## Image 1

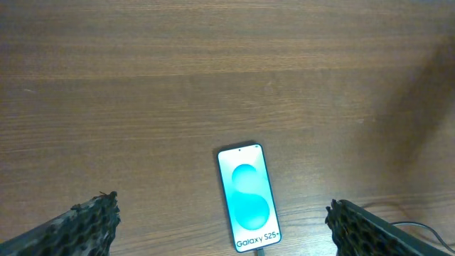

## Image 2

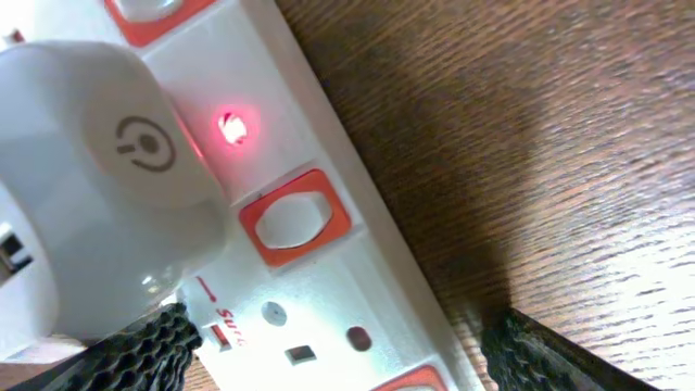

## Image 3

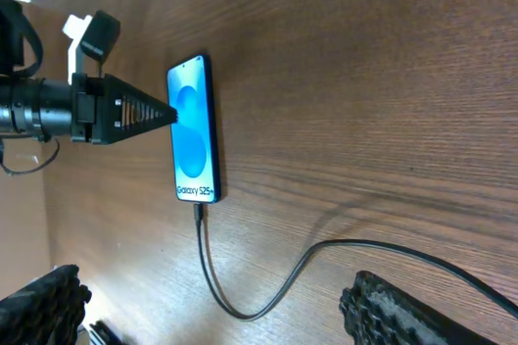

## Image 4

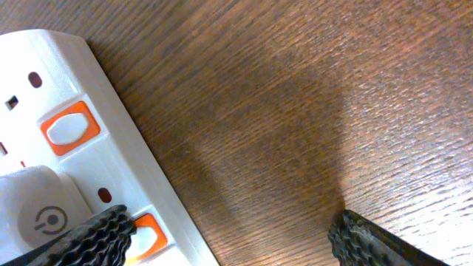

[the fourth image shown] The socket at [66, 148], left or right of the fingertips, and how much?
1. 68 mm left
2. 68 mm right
1. 68 mm left
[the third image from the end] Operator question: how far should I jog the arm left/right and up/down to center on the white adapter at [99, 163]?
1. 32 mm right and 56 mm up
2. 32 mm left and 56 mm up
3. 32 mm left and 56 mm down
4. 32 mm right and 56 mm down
2. 32 mm left and 56 mm up
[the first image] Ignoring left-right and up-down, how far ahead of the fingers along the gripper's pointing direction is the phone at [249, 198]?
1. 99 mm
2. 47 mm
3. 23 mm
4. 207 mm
4. 207 mm
